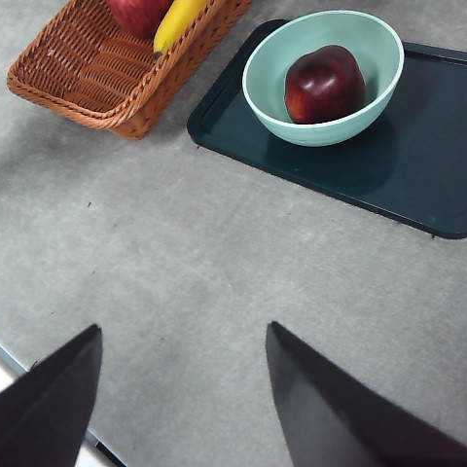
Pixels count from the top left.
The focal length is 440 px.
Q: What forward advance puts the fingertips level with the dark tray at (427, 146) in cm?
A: 23.8 centimetres.
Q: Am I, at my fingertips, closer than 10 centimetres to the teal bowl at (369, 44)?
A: No.
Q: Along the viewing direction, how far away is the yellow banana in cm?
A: 44.5 centimetres.
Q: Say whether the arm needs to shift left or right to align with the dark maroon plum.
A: Right.
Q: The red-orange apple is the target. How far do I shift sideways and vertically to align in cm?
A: 4.8 centimetres to the left / 11.9 centimetres up.
